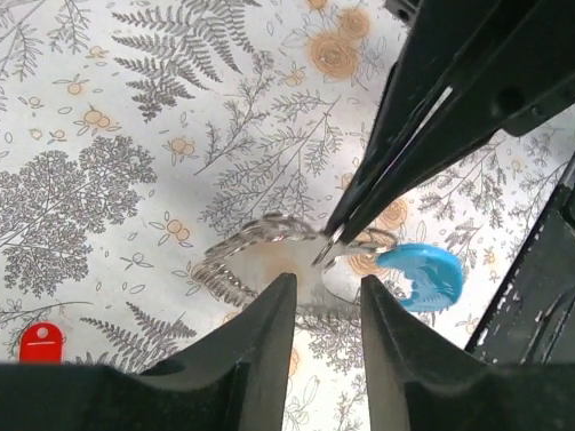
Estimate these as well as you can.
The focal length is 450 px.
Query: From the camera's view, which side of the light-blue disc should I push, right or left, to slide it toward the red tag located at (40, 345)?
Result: right
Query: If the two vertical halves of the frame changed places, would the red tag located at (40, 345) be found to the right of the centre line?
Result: yes
